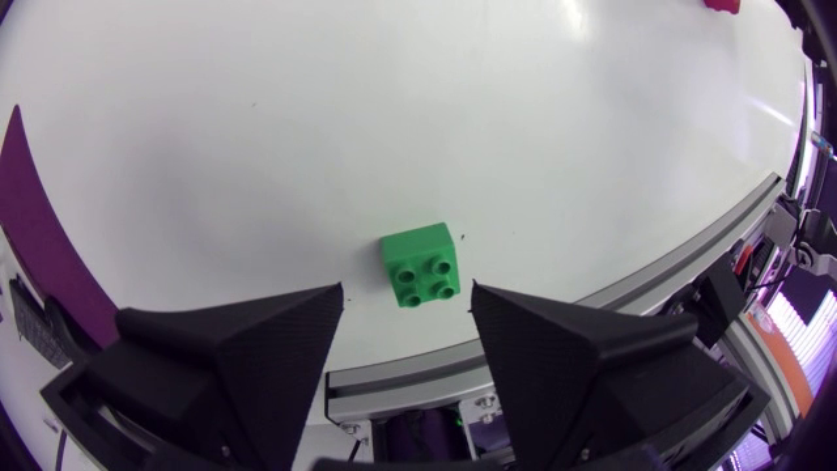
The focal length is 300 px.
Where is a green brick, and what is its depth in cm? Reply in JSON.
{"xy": [416, 250], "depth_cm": 13.0}
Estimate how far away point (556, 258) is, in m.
0.17
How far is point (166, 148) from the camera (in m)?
0.10
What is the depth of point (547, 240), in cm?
15.8
